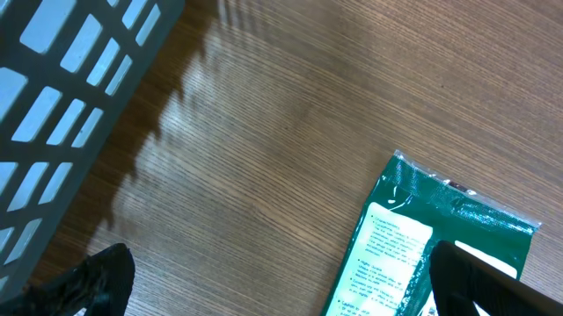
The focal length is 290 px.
Could you work out how far sideways the hand must move to line up with the packet? I need it in cm. No need to be exact. From here, 11 cm right.
How far does the hand need to go straight ahead to be even with the packet? I need it in cm. No need to be exact. Roughly 12 cm.
